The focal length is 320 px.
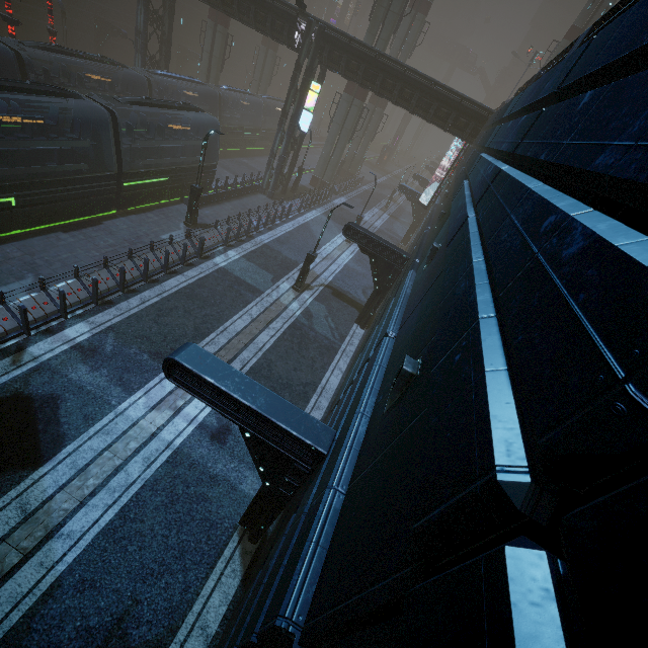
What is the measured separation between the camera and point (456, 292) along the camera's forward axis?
12.6 ft

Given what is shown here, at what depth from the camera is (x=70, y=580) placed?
693cm

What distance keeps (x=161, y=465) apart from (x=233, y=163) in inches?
1313

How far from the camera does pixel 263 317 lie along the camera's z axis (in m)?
15.9

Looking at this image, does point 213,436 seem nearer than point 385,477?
No

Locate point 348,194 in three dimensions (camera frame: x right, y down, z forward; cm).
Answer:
(302, -1574, 3950)

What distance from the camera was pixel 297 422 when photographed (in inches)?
242

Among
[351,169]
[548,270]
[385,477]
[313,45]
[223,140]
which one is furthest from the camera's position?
[351,169]

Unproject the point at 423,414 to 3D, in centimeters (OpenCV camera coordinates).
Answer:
(100, 91, 325)

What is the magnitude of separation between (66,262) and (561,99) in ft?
55.0

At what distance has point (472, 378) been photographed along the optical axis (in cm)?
216

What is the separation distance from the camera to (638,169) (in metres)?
1.71

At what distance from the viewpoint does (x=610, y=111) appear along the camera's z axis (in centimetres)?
251

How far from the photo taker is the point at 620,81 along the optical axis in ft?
8.76

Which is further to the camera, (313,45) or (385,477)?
(313,45)

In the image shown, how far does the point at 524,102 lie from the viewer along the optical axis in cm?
776

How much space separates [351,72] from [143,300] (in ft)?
66.8

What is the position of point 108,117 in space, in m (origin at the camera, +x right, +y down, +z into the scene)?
(-9.84, -9.42, 14.81)

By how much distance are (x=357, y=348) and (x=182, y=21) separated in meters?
51.4

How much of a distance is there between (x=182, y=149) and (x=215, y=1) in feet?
35.3

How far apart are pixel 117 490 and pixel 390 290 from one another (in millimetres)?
13547

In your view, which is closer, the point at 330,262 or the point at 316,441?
the point at 316,441

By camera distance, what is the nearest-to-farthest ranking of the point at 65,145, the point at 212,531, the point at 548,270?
the point at 548,270 → the point at 212,531 → the point at 65,145
